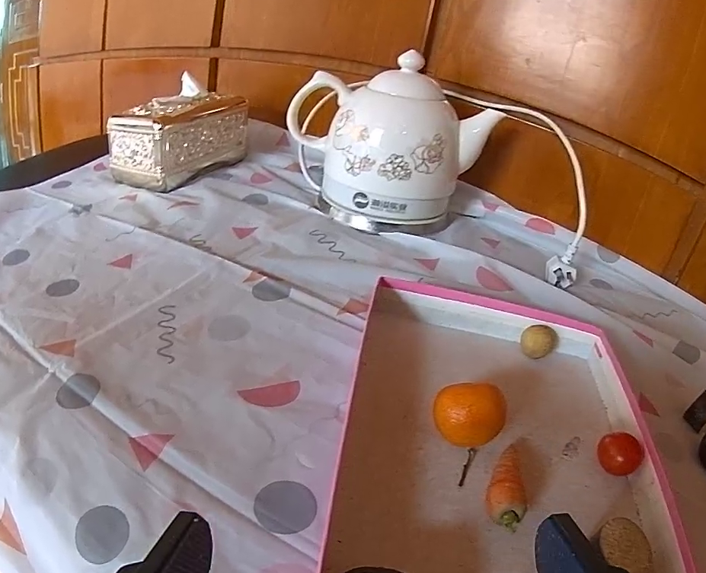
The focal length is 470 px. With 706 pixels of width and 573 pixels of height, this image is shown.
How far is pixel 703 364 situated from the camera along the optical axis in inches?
14.54

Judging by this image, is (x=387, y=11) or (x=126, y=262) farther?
(x=387, y=11)

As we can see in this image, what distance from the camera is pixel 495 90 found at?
53.4 cm

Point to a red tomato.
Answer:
(621, 452)

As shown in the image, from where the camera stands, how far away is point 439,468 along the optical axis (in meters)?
0.235

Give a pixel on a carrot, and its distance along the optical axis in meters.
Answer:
(507,485), 0.207 meters

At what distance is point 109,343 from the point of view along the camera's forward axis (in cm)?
29.3

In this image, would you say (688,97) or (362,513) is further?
(688,97)

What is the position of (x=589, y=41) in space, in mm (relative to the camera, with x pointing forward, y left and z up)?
(447, -265, 306)

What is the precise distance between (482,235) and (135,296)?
1.244ft

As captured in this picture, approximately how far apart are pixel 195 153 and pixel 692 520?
63.9 centimetres

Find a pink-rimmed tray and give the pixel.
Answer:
[345, 466]

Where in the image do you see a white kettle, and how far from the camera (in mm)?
(387, 161), 461 mm

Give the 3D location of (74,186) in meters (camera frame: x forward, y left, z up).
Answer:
(0.557, 0.380, 0.157)

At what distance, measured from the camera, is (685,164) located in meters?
0.439

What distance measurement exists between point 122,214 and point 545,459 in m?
0.479

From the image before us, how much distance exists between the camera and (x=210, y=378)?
0.278m

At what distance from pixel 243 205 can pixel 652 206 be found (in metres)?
0.476

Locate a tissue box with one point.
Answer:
[178,139]

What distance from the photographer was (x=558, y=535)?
0.290ft

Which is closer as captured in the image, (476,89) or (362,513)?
(362,513)

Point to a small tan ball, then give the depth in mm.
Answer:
[538,341], 329 mm

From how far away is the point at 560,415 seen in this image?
28.5 cm
